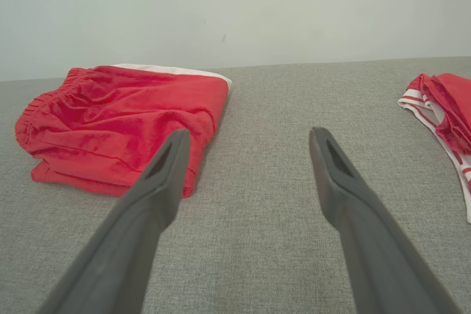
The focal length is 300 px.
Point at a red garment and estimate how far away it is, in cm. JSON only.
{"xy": [95, 127], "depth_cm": 26.5}
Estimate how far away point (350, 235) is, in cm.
7.4
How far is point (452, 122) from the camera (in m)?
0.247
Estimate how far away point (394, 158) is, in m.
0.254
